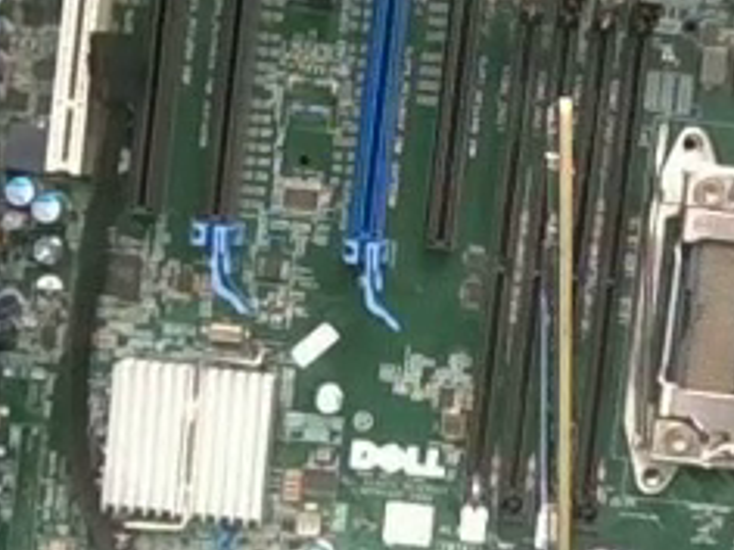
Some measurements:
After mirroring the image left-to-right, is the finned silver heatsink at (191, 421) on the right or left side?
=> right
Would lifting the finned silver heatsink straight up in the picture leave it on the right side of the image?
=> no
